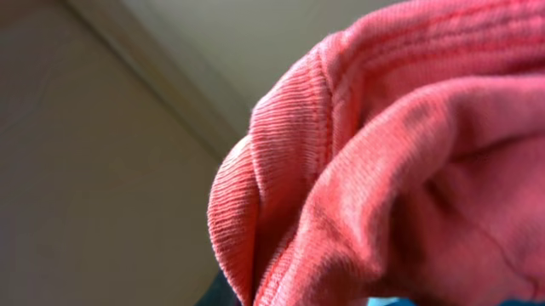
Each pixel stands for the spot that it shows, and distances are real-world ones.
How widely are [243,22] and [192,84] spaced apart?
0.221m

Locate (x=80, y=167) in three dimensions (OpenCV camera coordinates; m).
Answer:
(-0.436, 0.030, 0.621)

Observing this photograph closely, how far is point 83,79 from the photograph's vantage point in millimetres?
650

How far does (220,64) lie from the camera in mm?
769

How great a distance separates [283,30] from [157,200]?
0.536 m

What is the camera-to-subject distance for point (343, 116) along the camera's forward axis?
79mm

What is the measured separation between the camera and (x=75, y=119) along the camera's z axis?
0.627m

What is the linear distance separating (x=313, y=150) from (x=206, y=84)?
78.1cm

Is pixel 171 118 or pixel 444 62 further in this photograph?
pixel 171 118

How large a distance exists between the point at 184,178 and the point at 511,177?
0.754 metres

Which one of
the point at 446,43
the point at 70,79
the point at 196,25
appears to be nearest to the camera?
the point at 446,43

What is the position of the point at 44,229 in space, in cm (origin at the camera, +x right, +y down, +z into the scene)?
(-47.4, 15.8, 56.7)

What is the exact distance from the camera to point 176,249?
0.720 metres

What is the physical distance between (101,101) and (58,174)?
194 mm

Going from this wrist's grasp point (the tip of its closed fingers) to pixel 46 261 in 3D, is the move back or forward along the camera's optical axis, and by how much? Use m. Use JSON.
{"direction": "forward", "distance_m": 0.466}

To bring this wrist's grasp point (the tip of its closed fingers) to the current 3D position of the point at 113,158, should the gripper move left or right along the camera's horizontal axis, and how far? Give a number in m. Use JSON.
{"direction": "left", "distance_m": 0.384}

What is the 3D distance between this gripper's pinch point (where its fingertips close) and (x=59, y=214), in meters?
0.675

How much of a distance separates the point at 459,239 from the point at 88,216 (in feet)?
2.364

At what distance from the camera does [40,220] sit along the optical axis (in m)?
0.565

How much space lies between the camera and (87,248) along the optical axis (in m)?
0.605

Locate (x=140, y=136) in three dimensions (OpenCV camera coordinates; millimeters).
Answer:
(-341, -45, 708)

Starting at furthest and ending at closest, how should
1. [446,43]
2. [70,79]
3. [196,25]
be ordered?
1. [196,25]
2. [70,79]
3. [446,43]

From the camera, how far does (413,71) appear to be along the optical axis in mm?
82

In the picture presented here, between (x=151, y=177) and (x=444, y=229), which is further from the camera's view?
(x=151, y=177)

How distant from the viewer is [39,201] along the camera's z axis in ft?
1.865

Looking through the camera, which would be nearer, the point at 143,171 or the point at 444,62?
the point at 444,62

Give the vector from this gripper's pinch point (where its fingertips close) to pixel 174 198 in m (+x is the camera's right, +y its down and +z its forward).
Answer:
(-0.262, 0.086, 0.640)
